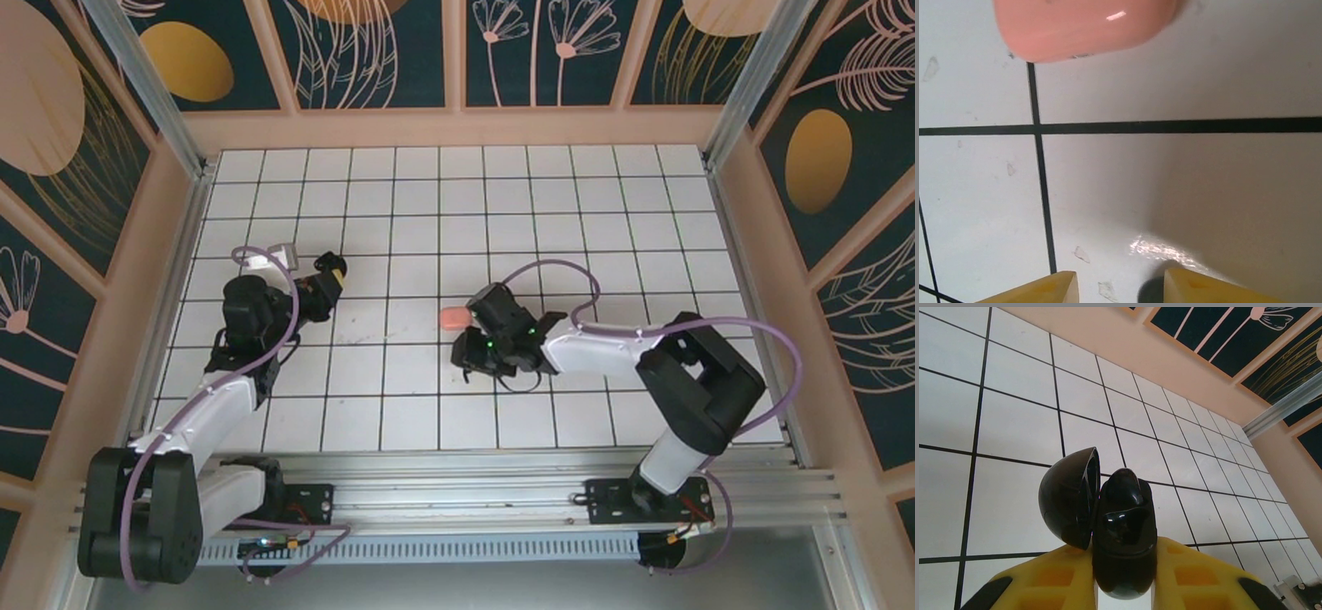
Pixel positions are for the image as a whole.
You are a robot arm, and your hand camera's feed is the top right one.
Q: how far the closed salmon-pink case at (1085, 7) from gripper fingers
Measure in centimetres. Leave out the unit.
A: 7.7
